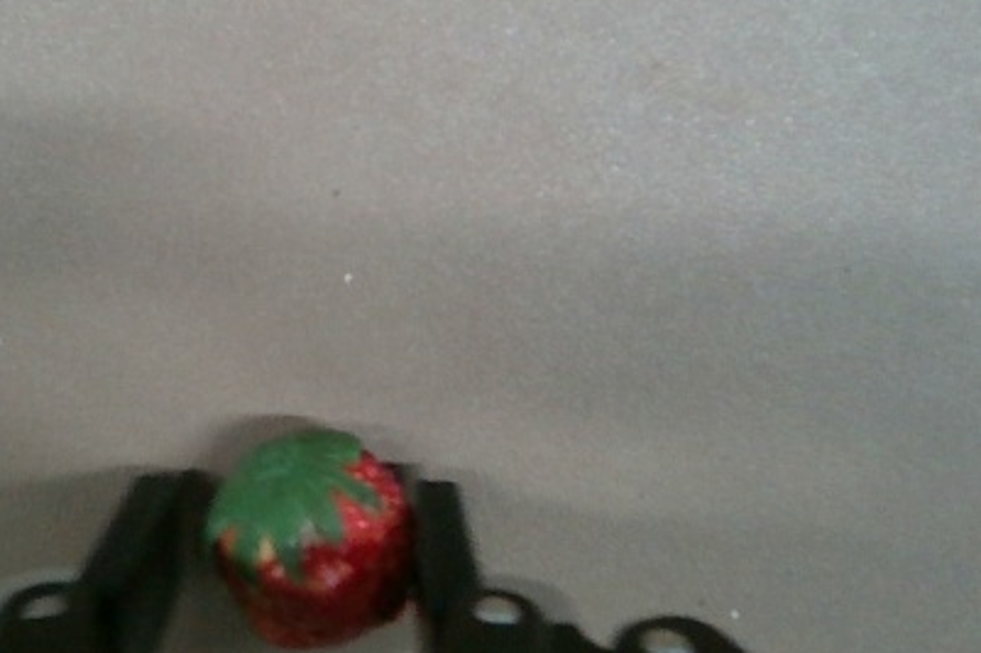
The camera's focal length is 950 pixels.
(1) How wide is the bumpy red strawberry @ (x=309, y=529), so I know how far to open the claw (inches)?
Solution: About 1.2 in
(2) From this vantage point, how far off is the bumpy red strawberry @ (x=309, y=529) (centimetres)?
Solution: About 13.6 cm
